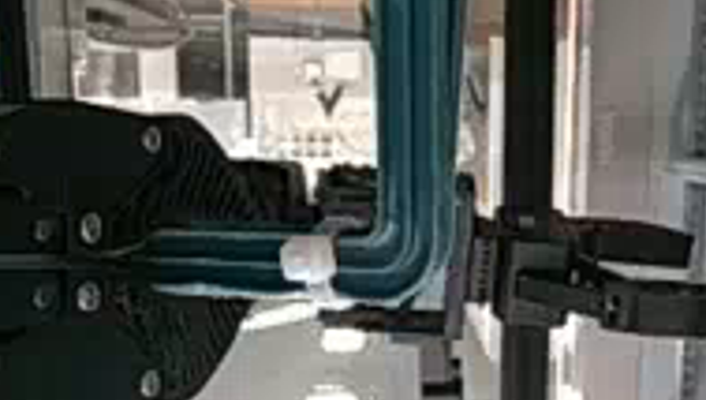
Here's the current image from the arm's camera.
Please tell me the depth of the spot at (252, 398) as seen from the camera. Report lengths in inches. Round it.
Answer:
31
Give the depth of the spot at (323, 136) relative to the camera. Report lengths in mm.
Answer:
743
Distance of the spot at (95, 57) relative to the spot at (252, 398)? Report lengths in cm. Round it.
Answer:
35
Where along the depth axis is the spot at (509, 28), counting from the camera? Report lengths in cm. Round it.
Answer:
62
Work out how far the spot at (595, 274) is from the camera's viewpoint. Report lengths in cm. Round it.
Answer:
46
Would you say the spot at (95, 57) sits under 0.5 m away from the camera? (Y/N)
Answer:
N.
